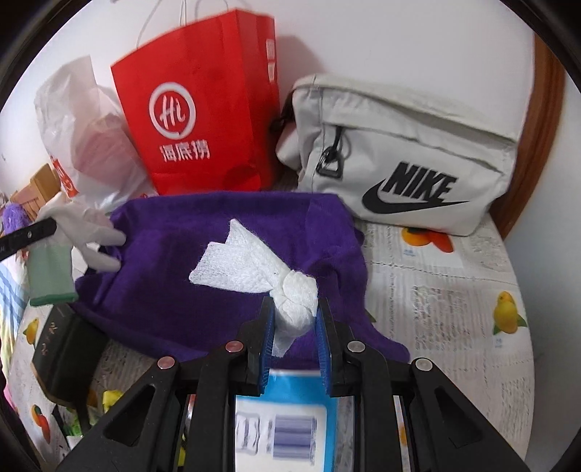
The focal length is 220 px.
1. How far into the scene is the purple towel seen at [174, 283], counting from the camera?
approximately 23.3 cm
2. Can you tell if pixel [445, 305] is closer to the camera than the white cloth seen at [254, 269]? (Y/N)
N
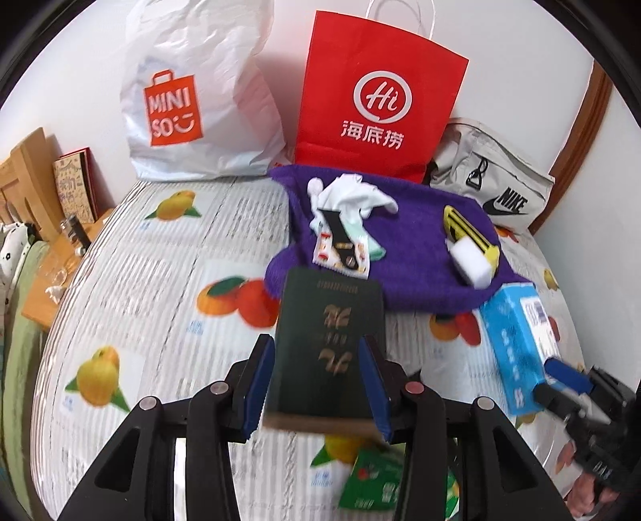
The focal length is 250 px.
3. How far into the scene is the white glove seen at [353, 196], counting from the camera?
approximately 29.6 cm
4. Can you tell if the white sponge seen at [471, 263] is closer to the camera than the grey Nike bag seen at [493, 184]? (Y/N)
Y
